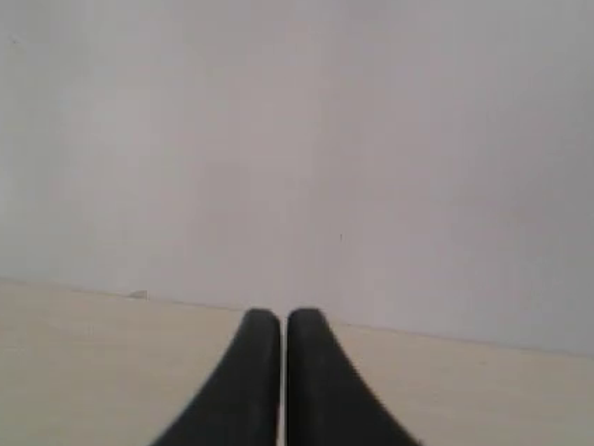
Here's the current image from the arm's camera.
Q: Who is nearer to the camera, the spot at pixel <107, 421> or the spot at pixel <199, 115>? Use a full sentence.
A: Of the spot at pixel <107, 421> and the spot at pixel <199, 115>, the lower depth value goes to the spot at pixel <107, 421>.
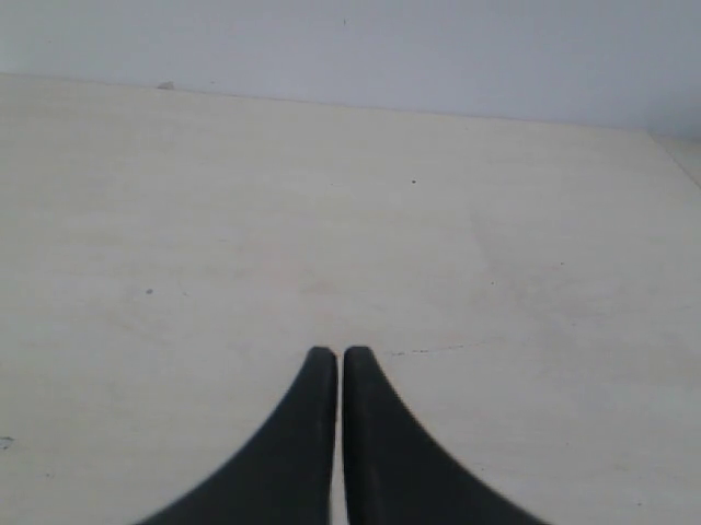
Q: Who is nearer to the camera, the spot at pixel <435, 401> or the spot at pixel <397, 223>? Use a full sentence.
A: Of the spot at pixel <435, 401> and the spot at pixel <397, 223>, the lower depth value goes to the spot at pixel <435, 401>.
